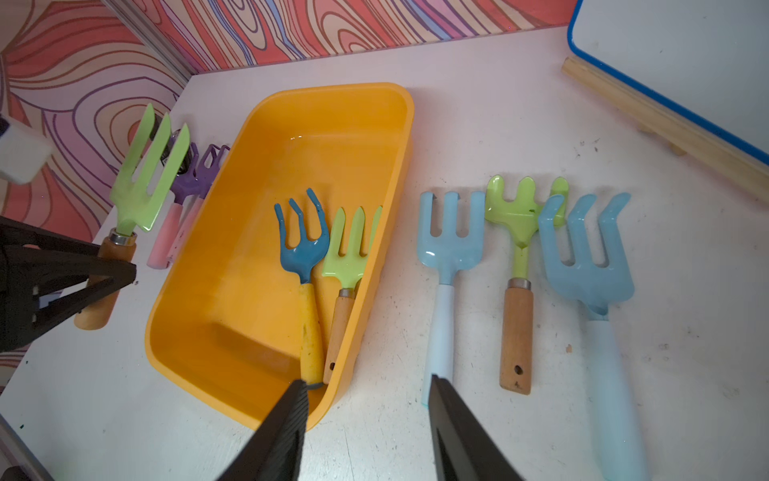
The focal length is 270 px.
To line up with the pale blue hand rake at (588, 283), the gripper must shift right.
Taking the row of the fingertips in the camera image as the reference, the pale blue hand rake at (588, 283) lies above it.
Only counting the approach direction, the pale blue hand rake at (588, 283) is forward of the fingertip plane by 13 centimetres.
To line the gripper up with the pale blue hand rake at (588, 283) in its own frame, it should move 19 centimetres right and 5 centimetres down.
